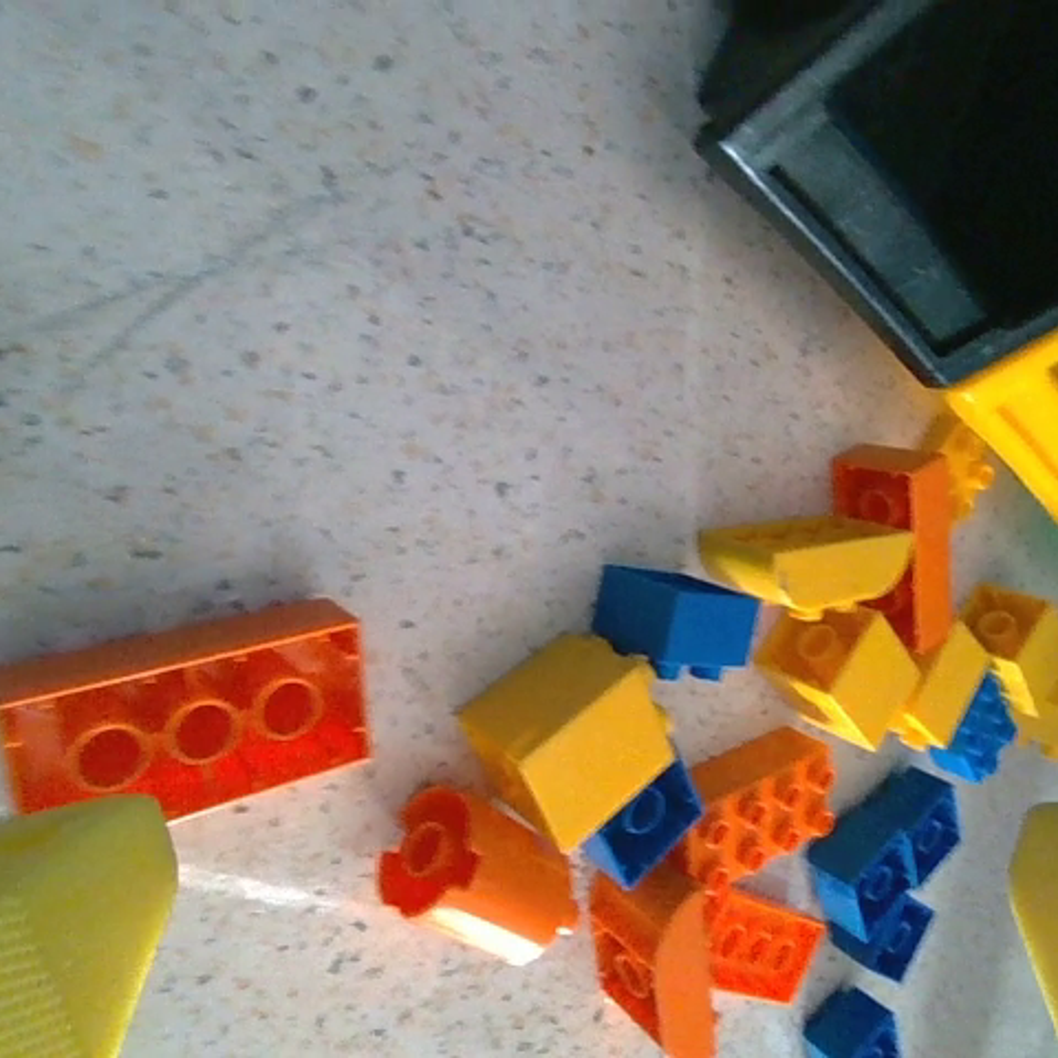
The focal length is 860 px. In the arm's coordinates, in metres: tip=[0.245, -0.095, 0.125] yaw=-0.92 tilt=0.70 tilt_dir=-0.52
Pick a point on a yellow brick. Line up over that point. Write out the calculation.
Yellow brick: pixel (569, 737)
Spot straight below the gripper: (281, 611)
Offset right in the picture ~ 0.058 m
Offset up in the picture ~ -0.038 m
Picture right, in the arm's axes = (cos(yaw), sin(yaw)) = (cos(-0.92), sin(-0.92)) = (0.606, -0.796)
Picture up, in the arm's axes = (-sin(yaw), cos(yaw)) = (0.796, 0.606)
Move = offset right * picture right + offset up * picture up = 0.058 * (0.606, -0.796) + (-0.038) * (0.796, 0.606) = (0.005, -0.069) m
Target = tip + move = (0.245, -0.095) + (0.005, -0.069) = (0.250, -0.164) m
Length of the move = sqrt(0.005**2 + (-0.069)**2) = 0.069 m
Lined up before the move (within 0.02 m)? 0.069 >= 0.02, so no
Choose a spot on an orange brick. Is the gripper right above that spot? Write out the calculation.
Orange brick: pixel (765, 787)
Spot straight below the gripper: (281, 611)
Offset right in the picture ~ 0.141 m
Offset up in the picture ~ -0.084 m
Picture right, in the arm's axes = (cos(yaw), sin(yaw)) = (cos(-0.92), sin(-0.92)) = (0.606, -0.796)
Picture up, in the arm's axes = (-sin(yaw), cos(yaw)) = (0.796, 0.606)
Move = offset right * picture right + offset up * picture up = 0.141 * (0.606, -0.796) + (-0.084) * (0.796, 0.606) = (0.019, -0.163) m
Target = tip + move = (0.245, -0.095) + (0.019, -0.163) = (0.264, -0.258) m
Length of the move = sqrt(0.019**2 + (-0.163)**2) = 0.164 m
Lined up (within 0.02 m)? 0.164 >= 0.02, so no
